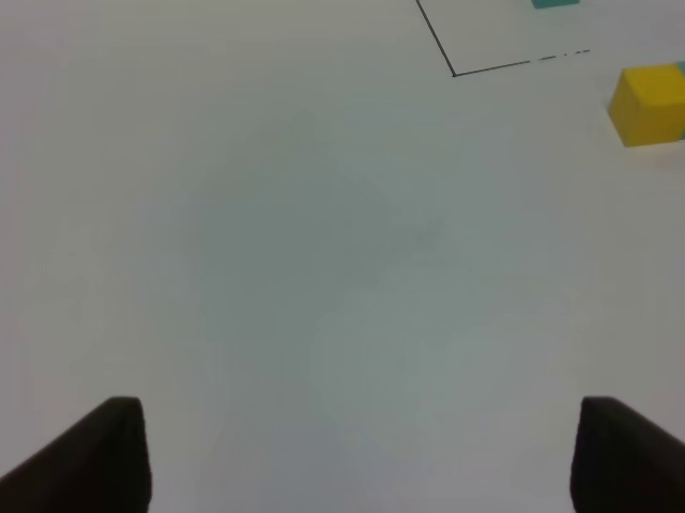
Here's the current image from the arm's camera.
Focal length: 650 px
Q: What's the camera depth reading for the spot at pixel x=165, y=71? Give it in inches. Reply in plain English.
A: It's about 21.8 in away.
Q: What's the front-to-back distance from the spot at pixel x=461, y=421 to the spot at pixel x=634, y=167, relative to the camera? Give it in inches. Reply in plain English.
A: Just about 4.9 in.
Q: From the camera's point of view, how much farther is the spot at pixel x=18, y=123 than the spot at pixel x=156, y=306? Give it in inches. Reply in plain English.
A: It's 4.3 in farther away.
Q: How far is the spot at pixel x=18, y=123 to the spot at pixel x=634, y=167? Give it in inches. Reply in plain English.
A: My estimate is 18.4 in.
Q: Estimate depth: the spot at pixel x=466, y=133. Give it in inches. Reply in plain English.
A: I'd estimate 19.7 in.
